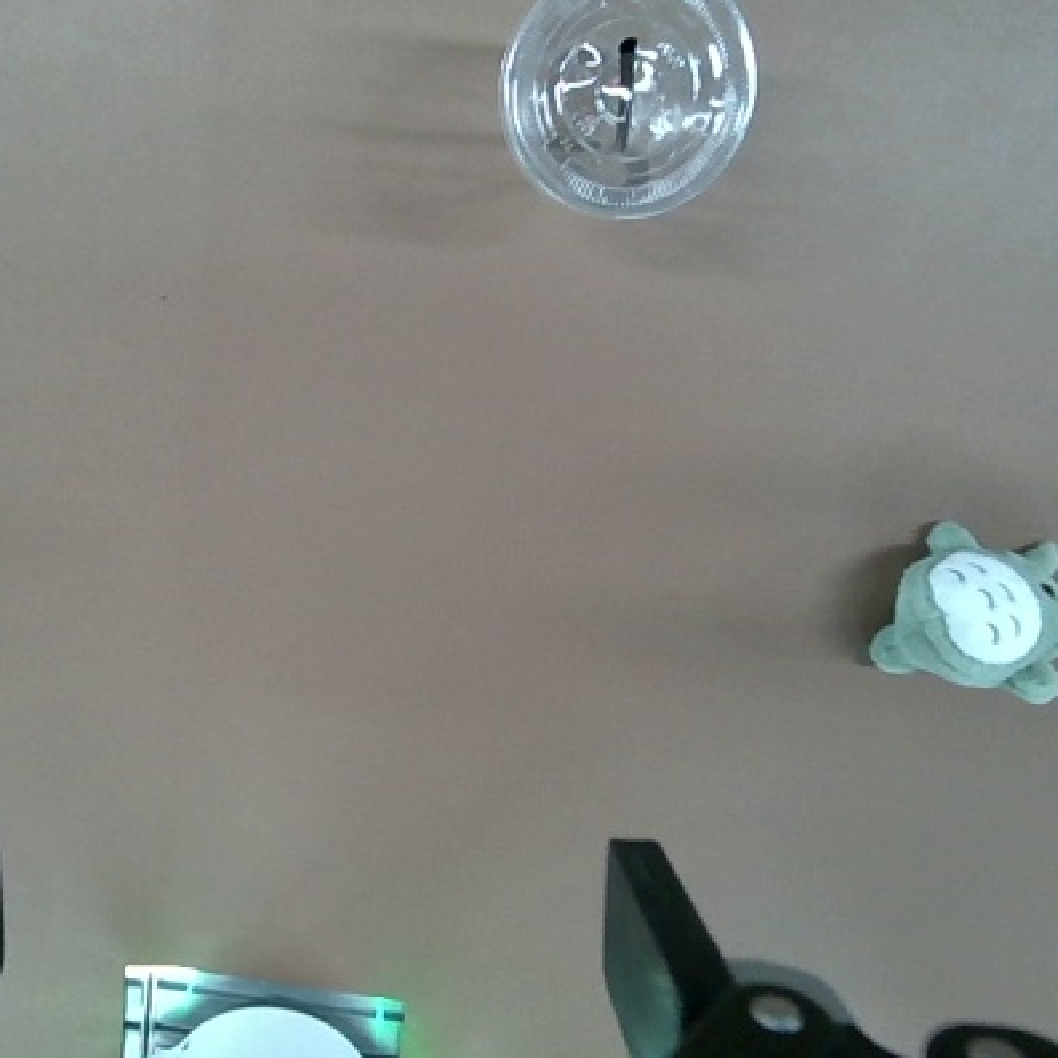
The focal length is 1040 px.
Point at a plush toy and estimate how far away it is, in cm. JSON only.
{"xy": [982, 616], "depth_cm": 54.3}
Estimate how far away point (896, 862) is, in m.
0.66
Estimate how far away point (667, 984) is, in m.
0.12
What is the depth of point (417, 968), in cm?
70.7
